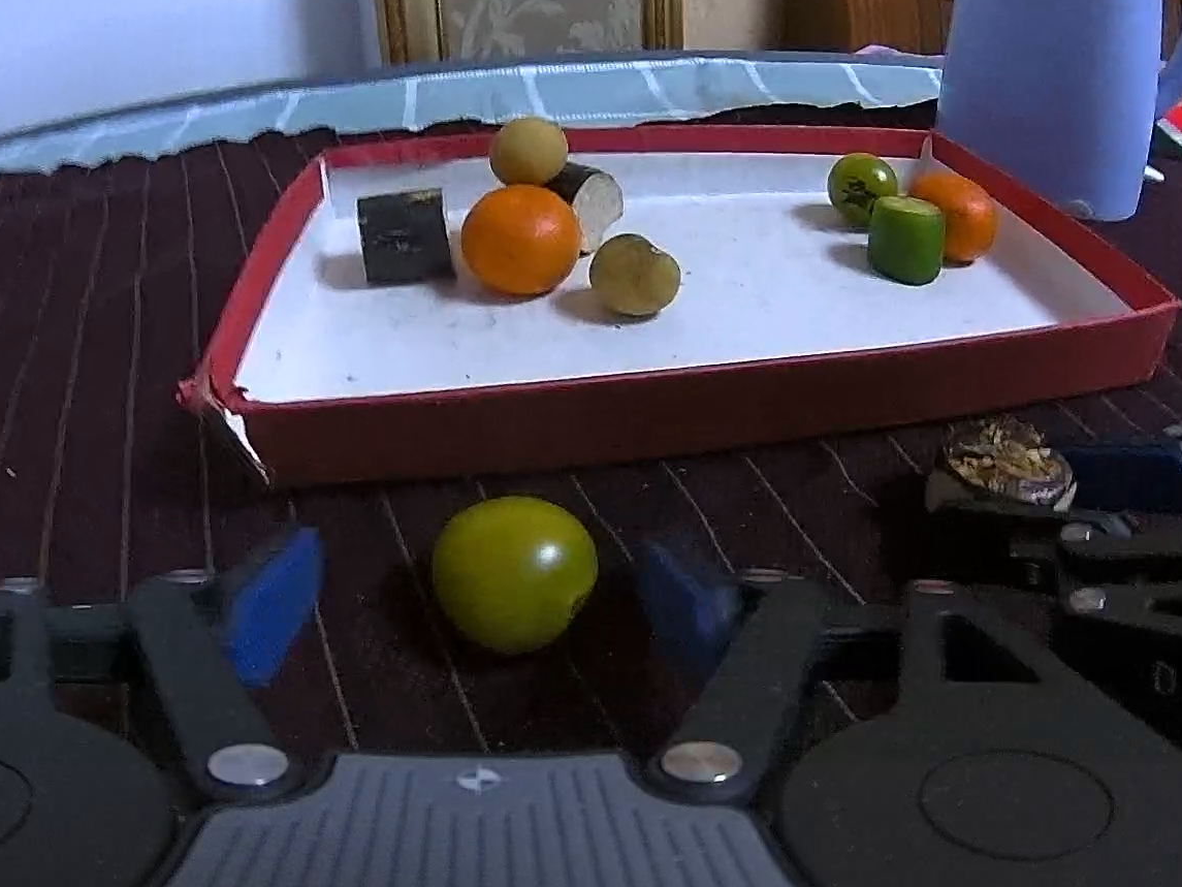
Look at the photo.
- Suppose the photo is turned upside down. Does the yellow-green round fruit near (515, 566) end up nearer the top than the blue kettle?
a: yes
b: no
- a
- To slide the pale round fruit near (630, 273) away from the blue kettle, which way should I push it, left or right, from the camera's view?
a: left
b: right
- a
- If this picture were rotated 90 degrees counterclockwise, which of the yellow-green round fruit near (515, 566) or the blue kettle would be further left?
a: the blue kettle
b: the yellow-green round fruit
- a
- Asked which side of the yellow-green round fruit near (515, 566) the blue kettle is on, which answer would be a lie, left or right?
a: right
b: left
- b
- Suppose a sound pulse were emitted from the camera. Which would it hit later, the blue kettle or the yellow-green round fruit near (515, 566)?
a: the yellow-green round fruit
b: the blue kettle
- b
